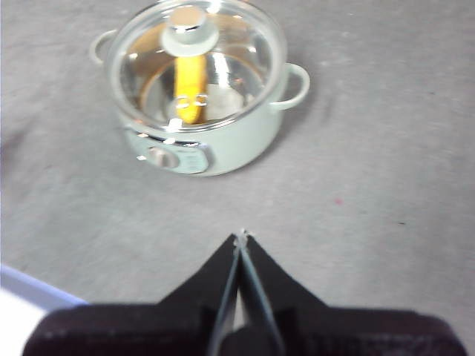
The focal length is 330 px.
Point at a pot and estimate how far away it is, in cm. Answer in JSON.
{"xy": [223, 144], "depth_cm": 42.4}
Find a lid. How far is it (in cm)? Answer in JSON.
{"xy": [197, 67], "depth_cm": 46.1}
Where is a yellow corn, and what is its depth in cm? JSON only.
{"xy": [191, 89], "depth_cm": 46.9}
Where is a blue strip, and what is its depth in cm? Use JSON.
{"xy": [37, 285], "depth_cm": 45.6}
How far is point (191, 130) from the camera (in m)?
0.390
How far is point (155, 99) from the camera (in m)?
0.519
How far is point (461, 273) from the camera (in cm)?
43.2
